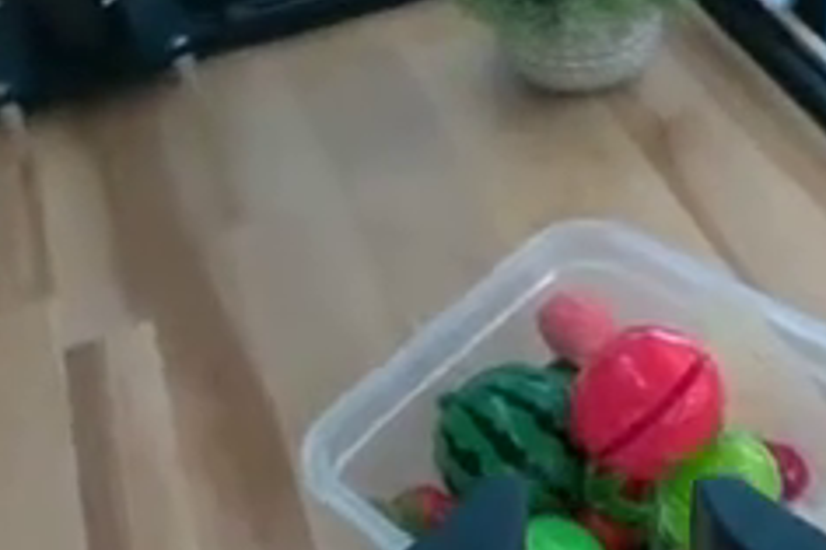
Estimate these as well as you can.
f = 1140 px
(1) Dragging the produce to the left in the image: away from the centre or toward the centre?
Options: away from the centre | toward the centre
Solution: toward the centre
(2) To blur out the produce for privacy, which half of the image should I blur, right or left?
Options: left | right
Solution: right
